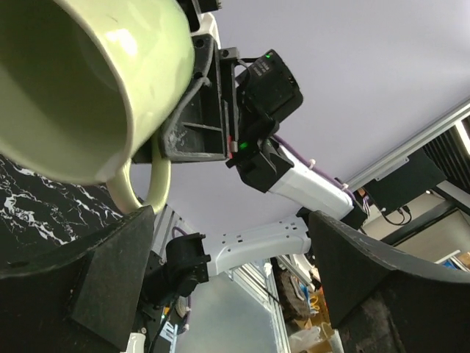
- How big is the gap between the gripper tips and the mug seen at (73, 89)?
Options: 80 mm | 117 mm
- 117 mm
